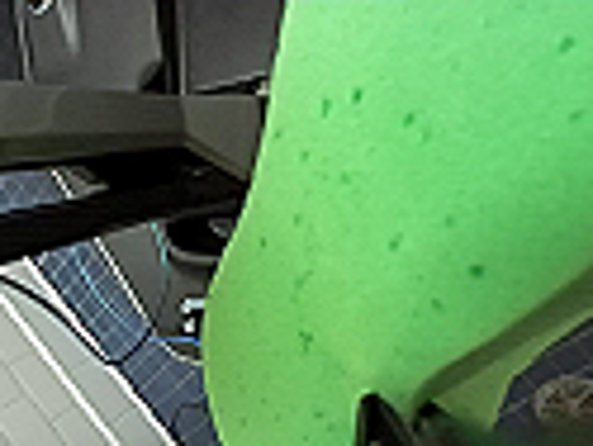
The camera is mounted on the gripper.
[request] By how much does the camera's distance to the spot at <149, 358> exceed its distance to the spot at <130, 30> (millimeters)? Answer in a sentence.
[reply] Seen from the camera, the spot at <149, 358> lies further off than the spot at <130, 30> by about 526mm.
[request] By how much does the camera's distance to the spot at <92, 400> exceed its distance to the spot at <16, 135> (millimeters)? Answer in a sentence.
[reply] Seen from the camera, the spot at <92, 400> lies further off than the spot at <16, 135> by about 862mm.
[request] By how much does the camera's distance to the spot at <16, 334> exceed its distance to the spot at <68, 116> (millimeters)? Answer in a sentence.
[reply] Seen from the camera, the spot at <16, 334> lies further off than the spot at <68, 116> by about 855mm.
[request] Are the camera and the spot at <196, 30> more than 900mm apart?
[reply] no
